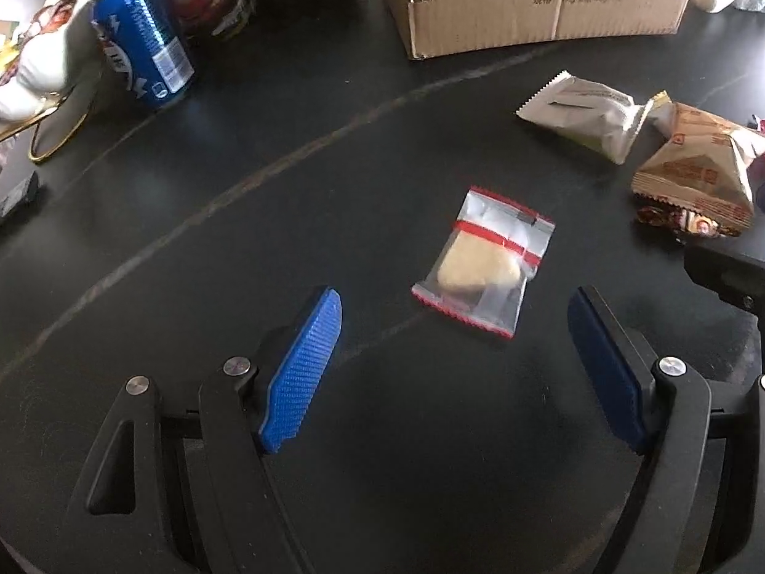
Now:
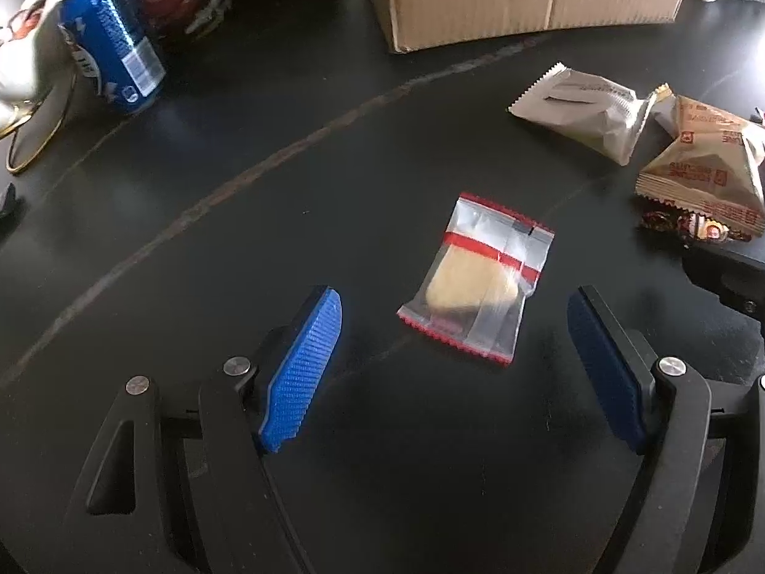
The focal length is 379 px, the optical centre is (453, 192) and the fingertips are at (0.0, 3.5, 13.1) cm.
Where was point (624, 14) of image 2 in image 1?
[627, 25]
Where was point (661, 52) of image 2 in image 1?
[663, 61]
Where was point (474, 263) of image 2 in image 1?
[481, 247]
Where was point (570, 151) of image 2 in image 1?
[572, 152]
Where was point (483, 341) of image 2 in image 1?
[487, 317]
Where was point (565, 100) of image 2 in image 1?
[568, 104]
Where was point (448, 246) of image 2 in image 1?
[459, 232]
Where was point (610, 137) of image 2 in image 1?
[608, 139]
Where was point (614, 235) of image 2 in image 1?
[613, 230]
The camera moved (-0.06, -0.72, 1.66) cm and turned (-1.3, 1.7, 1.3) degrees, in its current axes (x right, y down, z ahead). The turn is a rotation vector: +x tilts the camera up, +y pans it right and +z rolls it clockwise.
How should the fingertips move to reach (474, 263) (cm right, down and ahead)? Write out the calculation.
In image 1: (481, 247)
Lens distortion: small
Without the rotation = (481, 247) rotated by (1.3, -1.7, -1.3) degrees = (471, 238)
Shift in y = 238 − 263 = -25 px
Pixels from centre = 238 − 192 = 46 px
Depth = (focal length × move down − pixels from centre × move ahead) / shift = (379 × (-0.72) − 46 × 1.66) / (-25) = (-272.88 − 76.36) / (-25) = -349.24 / (-25) = 14.0 cm
Right of the camera = (x − centre x) × depth / focal length = (474 − 453) × 14.0 / 379 = 0.8 cm
Down from the camera = (y − centre y) × depth / focal length = (263 − 192) × 14.0 / 379 = 2.6 cm
From the fingertips = (right, down, depth) − fingertips = (0.8, 2.6, 14.0) − (0.0, 3.5, 13.1) = (0.8, -0.9, 0.9) cm
Would closing now pinch that exact spot? maybe
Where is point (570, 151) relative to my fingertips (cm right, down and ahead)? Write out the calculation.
In image 1: (572, 152)
Lens distortion: small
Without the rotation = (572, 152) rotated by (1.3, -1.7, -1.3) degrees = (559, 141)
Shift in x = 559 − 570 = -11 px
Pixels from centre = 559 − 453 = 106 px
Depth = (focal length × move right − pixels from centre × move ahead) / shift = (379 × (-0.06) − 106 × 1.66) / (-11) = (-22.74 − 175.96) / (-11) = -198.7 / (-11) = 18.1 cm
Right of the camera ≈ 5.8 cm
Down from the camera ≈ -2.1 cm
From the fingertips = (right, down, depth) − fingertips = (5.8, -2.1, 18.1) − (0.0, 3.5, 13.1) = (5.8, -5.6, 5.0) cm
Would closing now pinch that exact spot? no
